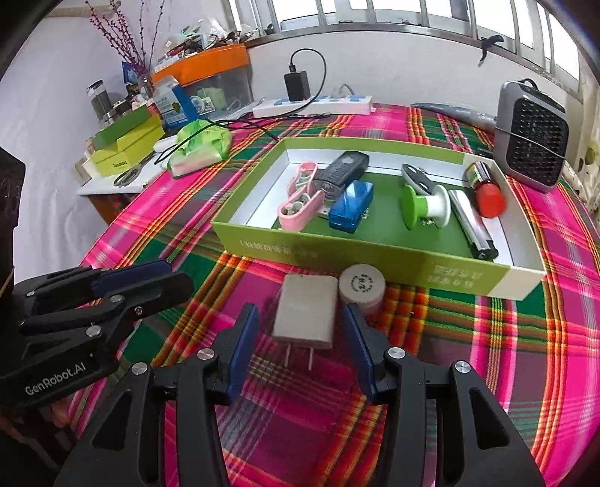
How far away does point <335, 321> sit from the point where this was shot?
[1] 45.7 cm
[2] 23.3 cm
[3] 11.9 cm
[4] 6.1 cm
3
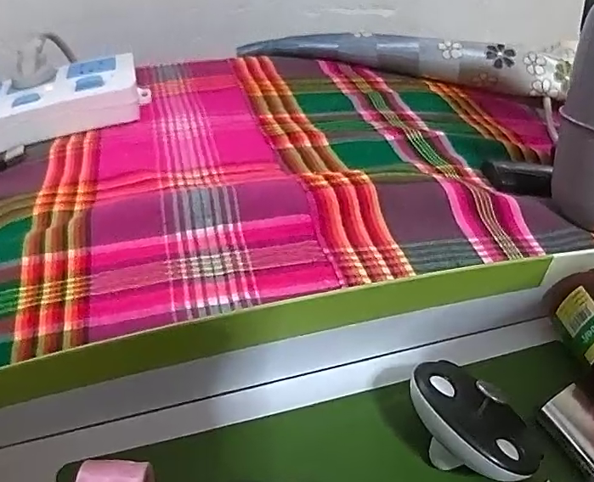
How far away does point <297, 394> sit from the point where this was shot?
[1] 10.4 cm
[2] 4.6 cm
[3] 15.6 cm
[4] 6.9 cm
3
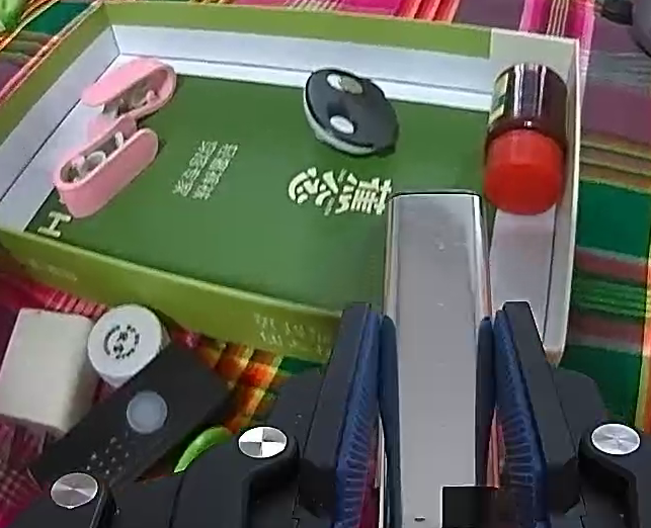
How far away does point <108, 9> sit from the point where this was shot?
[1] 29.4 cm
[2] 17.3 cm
1
